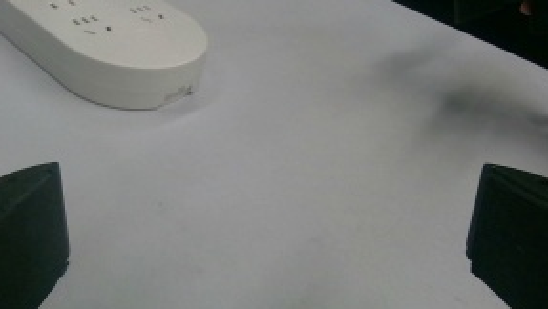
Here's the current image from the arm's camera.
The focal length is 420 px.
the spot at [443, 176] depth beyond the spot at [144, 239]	115mm.
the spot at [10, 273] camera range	63mm.
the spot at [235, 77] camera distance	307mm.
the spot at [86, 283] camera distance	155mm.
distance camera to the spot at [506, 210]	82mm.
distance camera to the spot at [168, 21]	275mm.
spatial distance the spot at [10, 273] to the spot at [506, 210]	89mm.
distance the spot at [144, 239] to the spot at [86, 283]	31mm.
